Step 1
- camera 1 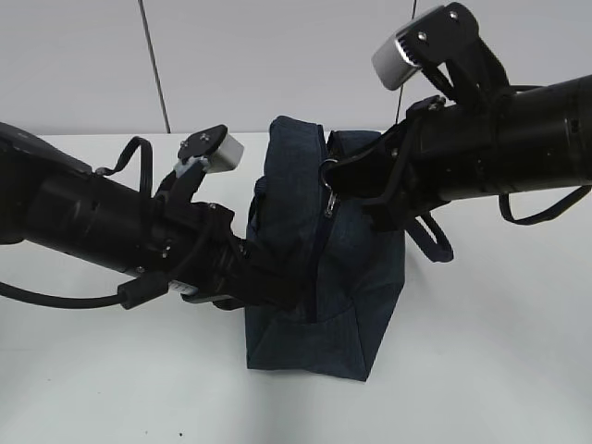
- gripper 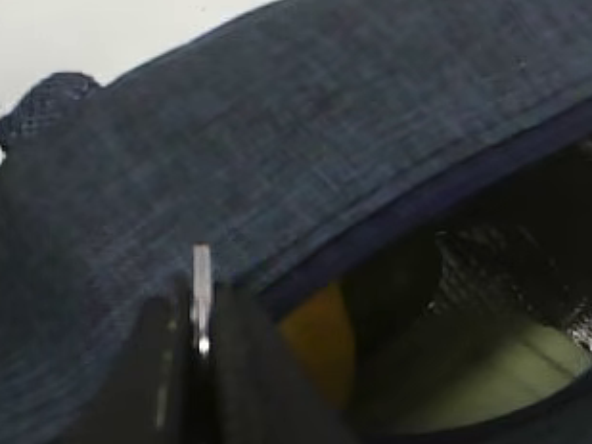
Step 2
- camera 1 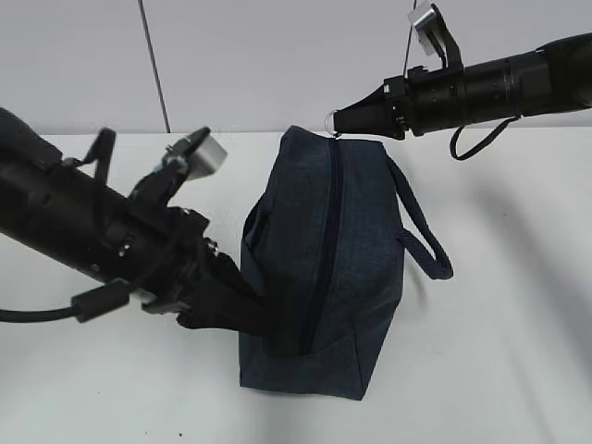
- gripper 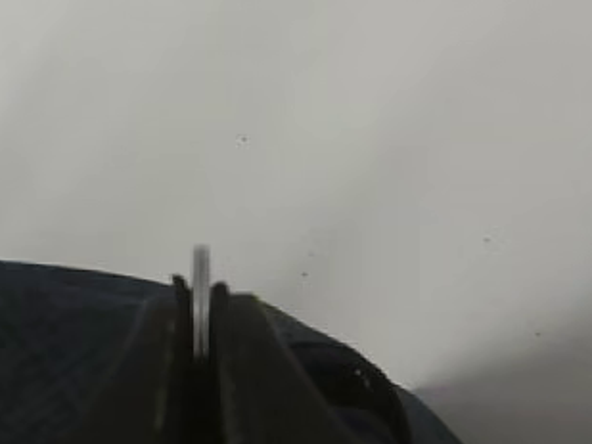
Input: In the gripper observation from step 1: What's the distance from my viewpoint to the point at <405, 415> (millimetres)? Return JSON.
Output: {"value_mm": 338}
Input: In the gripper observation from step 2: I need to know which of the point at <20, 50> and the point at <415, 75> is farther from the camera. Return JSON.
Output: {"value": "point at <20, 50>"}
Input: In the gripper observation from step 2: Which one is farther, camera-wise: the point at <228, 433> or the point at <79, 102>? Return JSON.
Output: {"value": "point at <79, 102>"}
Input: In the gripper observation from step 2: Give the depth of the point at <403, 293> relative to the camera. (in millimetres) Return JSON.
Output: {"value_mm": 328}
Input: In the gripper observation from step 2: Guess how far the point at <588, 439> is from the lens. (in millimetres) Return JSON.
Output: {"value_mm": 267}
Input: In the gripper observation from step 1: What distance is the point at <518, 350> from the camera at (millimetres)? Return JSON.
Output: {"value_mm": 353}
